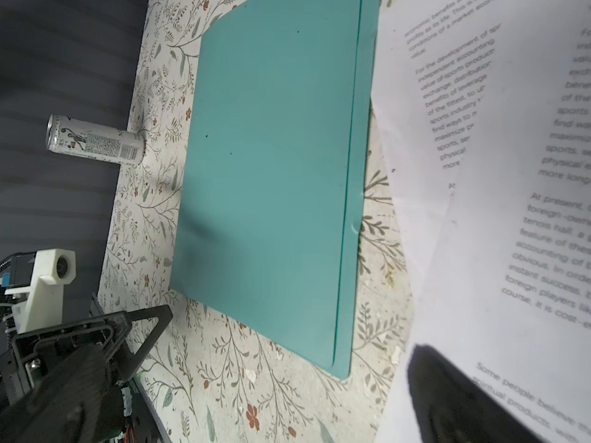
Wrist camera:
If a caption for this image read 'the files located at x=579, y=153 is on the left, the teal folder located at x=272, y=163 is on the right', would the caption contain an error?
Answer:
yes
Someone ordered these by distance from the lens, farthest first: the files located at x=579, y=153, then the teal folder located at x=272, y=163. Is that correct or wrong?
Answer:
wrong
